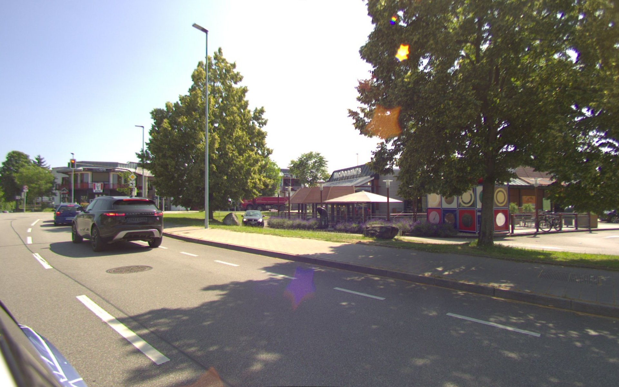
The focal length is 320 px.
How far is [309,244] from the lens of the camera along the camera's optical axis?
10.8 metres

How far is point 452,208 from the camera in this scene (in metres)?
18.2

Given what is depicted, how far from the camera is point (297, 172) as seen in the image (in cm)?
4711

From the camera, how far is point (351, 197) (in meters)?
22.5

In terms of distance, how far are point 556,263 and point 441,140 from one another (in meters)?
3.89

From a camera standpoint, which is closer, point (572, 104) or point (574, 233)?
point (572, 104)

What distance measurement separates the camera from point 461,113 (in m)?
7.32

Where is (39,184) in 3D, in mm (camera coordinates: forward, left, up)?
(54986, 45334, 1371)

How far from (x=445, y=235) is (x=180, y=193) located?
1730 centimetres

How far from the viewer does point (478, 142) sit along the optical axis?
9.90 meters

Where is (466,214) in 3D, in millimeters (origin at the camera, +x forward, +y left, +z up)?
(17389, -8750, -1145)

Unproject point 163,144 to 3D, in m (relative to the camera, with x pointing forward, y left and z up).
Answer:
(20.53, 8.99, 2.94)

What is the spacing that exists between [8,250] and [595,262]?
16332mm

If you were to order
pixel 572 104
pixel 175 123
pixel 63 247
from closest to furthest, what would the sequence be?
pixel 572 104
pixel 63 247
pixel 175 123

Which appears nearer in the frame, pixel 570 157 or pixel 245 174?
pixel 570 157

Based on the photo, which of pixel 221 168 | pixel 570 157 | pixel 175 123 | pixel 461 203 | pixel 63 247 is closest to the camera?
pixel 570 157

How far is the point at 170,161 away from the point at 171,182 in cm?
200

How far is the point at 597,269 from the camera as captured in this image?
656 cm

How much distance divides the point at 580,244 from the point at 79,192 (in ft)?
224

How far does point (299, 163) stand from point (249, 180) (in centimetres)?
2661

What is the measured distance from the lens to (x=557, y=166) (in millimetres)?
7822

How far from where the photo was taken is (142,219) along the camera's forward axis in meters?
9.41
